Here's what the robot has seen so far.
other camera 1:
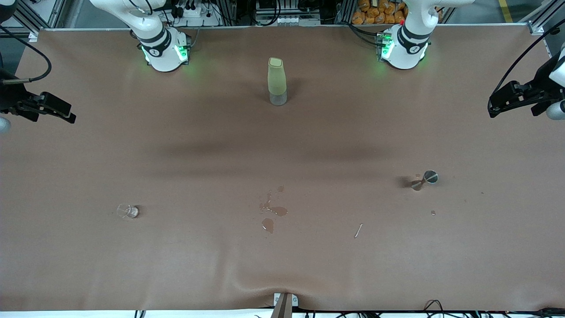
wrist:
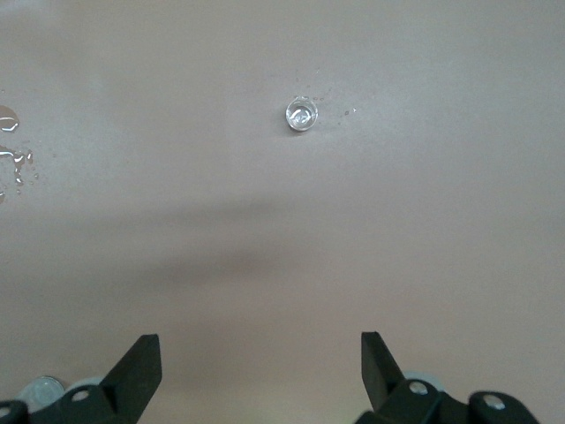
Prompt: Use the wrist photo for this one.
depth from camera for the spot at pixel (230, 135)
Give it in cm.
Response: 58.1 cm

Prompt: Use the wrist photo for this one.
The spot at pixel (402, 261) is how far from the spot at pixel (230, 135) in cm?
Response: 37.4 cm

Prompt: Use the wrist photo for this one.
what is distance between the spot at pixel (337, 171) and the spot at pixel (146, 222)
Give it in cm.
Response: 35.2 cm

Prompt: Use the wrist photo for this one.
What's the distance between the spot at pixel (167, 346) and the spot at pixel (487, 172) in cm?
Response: 65.9 cm

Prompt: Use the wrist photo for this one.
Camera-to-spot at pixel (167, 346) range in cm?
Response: 65.2 cm

